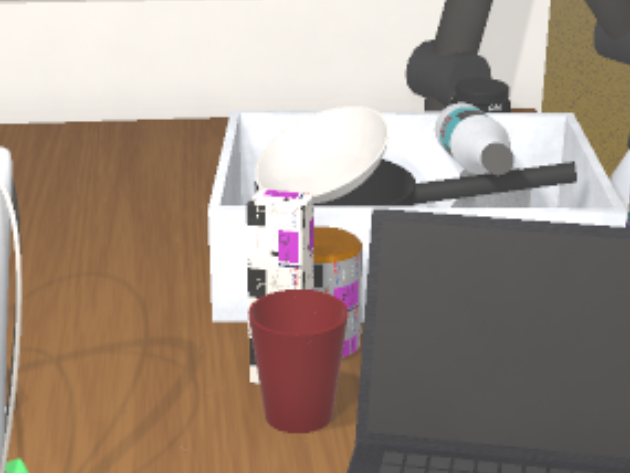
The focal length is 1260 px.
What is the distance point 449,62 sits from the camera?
5.334ft

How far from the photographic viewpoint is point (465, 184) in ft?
4.294

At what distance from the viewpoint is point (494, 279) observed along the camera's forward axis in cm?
100.5

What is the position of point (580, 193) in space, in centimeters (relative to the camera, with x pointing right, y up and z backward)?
(29.0, 4.7, -137.1)

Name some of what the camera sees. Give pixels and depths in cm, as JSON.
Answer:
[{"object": "bottle", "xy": [474, 140], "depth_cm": 127.7}, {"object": "bowl", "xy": [326, 153], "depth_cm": 137.4}, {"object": "cup", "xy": [297, 359], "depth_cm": 102.3}, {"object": "laptop", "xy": [558, 443], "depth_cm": 100.1}]

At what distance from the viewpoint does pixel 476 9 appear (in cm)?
162.6

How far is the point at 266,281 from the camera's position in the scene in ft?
3.589

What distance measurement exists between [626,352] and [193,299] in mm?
481

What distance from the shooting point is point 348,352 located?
1175mm

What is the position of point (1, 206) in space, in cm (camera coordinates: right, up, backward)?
(-20.3, 1.9, -82.0)

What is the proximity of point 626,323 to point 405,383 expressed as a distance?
18.3 centimetres

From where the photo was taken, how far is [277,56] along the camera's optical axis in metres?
1.798

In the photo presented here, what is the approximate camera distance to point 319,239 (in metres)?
1.162
